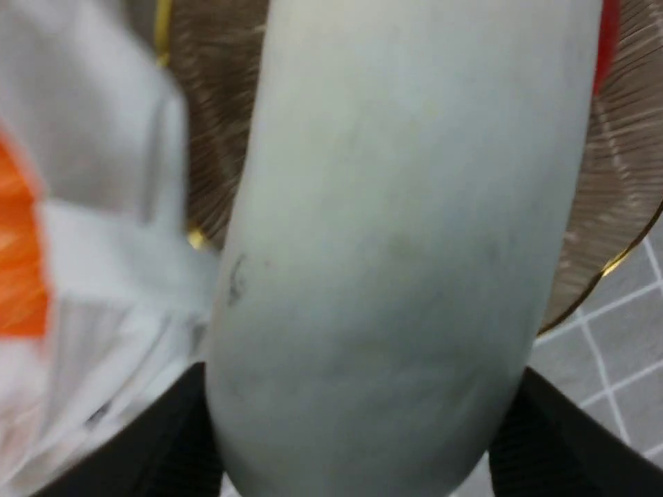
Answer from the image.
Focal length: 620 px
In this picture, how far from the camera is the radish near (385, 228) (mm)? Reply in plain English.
Around 78 mm.
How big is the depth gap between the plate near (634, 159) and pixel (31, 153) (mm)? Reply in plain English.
Estimated 105 mm.
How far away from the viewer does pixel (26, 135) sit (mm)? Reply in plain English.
About 206 mm from the camera.
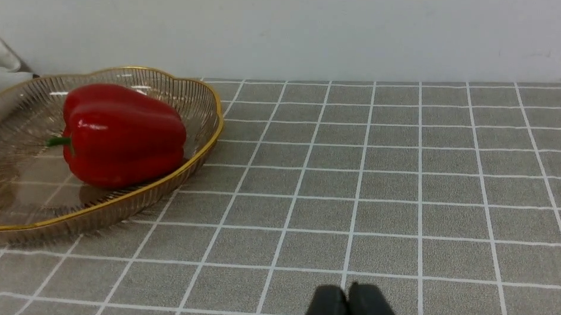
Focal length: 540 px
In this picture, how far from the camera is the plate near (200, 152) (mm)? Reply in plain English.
Around 415 mm.
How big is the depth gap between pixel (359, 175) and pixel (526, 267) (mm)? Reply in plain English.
Estimated 102 mm.
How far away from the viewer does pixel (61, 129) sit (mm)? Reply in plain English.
About 523 mm from the camera.
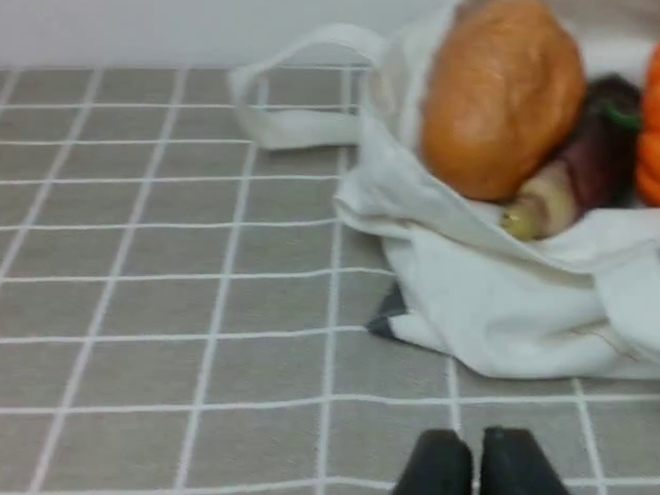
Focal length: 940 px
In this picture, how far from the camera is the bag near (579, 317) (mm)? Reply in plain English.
Around 328 mm.
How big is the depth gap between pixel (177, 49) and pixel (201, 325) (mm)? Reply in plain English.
Estimated 196 mm.
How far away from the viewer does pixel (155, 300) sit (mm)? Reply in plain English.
About 406 mm from the camera.
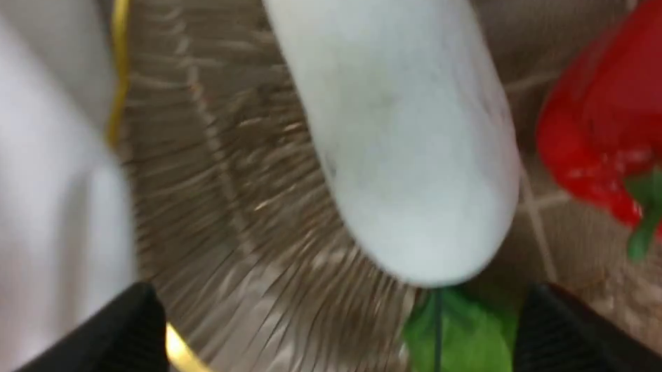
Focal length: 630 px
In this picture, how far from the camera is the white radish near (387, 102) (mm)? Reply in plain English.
Around 168 mm.
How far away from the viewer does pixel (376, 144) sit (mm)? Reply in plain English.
About 170 mm from the camera.
